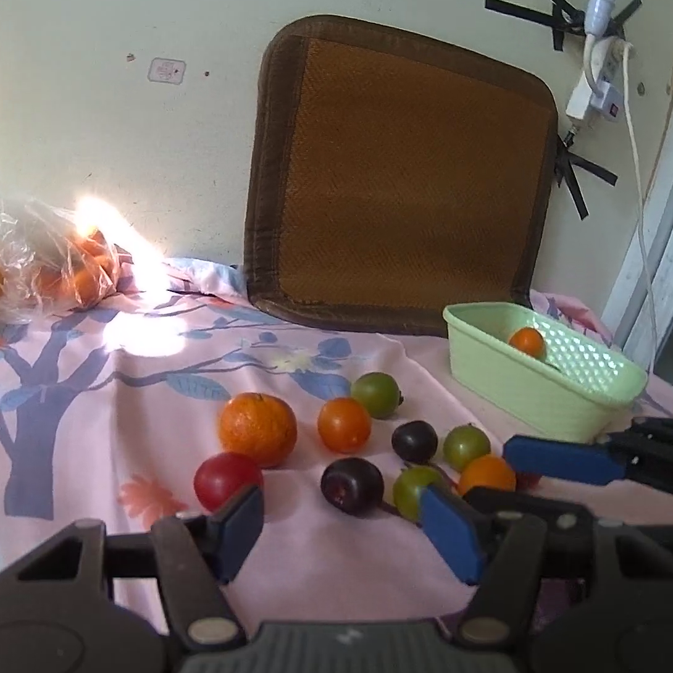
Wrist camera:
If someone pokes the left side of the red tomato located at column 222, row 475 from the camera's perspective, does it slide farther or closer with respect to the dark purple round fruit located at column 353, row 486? closer
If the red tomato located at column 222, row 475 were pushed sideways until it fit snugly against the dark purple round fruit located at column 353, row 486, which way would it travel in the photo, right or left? right
